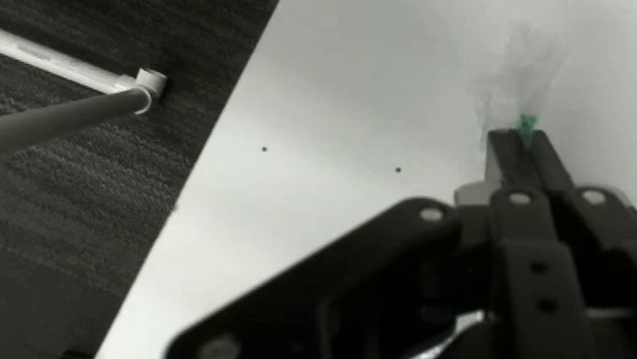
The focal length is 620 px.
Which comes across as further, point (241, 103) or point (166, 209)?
point (166, 209)

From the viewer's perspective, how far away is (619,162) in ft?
0.674

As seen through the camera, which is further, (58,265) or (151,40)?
(58,265)

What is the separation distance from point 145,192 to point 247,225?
0.854 meters

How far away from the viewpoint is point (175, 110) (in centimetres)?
100.4

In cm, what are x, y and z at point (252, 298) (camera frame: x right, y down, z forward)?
(-1.0, 1.8, 10.0)

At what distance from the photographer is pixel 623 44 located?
0.200m

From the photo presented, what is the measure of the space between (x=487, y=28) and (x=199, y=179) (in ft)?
0.352

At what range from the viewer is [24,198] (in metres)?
1.045

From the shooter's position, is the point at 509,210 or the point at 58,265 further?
the point at 58,265

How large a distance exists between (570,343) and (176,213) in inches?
6.14

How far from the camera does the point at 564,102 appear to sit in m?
0.203

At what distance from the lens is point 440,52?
0.201 m

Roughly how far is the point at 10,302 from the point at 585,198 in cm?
111.4

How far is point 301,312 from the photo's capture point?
0.312ft

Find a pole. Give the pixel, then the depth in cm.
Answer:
(7, 129), 57.2 cm

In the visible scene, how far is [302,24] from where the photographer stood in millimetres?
202

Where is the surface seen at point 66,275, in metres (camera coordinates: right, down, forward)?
(-0.393, 0.150, 1.063)
